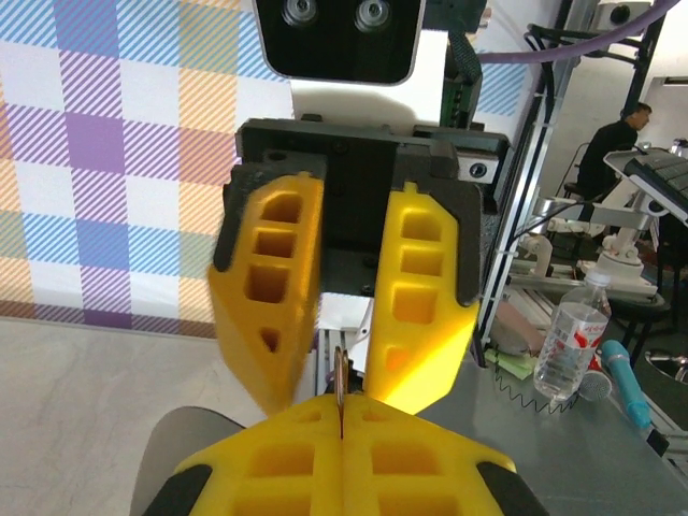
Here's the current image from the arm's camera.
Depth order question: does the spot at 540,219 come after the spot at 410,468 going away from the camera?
Yes

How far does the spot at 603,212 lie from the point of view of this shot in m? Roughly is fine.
0.71

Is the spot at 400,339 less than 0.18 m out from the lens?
Yes

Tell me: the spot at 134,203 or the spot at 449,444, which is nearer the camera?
spot at 449,444

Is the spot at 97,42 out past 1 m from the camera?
No

